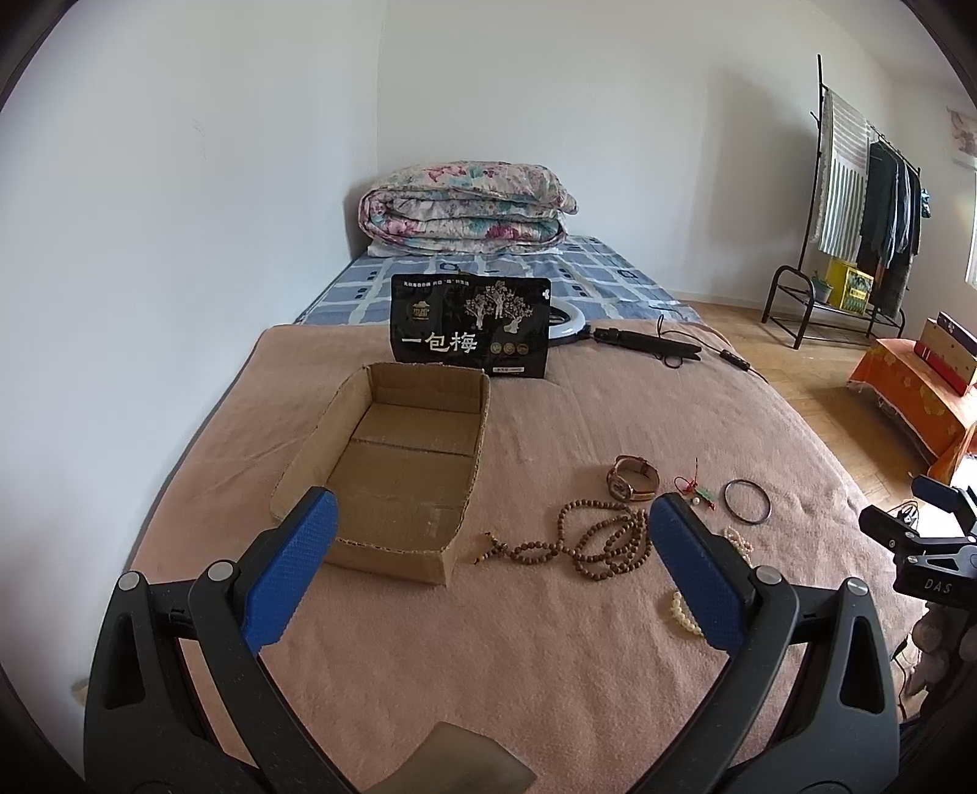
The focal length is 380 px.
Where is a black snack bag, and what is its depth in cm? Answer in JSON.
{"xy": [490, 324], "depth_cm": 54.9}
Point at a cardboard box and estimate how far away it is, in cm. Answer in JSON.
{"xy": [395, 444], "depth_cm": 43.0}
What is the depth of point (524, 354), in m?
0.554
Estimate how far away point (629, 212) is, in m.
1.639
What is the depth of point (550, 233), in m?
1.242
